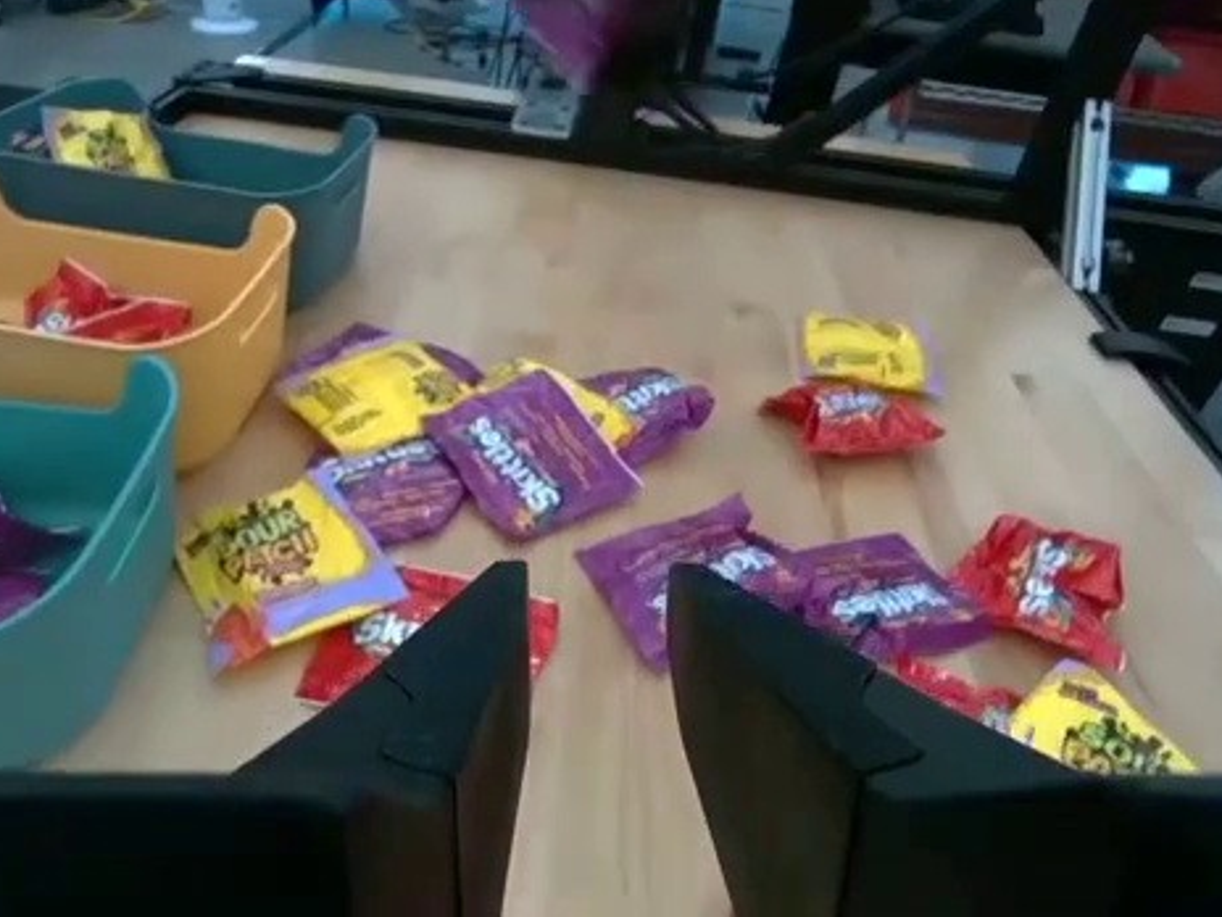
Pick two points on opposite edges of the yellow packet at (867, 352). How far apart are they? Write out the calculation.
Physical span ≈ 7.6 cm
Endpoints: (803, 345), (926, 360)
Span in the image = sqrt((926 - 803)^2 + (360 - 345)^2) = 124 px
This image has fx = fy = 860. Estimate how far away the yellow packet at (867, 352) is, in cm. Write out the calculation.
Distance = focal length * physical span / span in the image = 860 * 7.6 / 124 = 52.7 cm
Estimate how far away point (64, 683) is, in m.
0.258
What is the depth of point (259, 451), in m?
0.401
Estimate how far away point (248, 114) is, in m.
0.738
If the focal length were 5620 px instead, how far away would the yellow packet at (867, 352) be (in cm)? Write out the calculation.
Distance = focal length * physical span / span in the image = 5620 * 7.6 / 124 = 344.5 cm
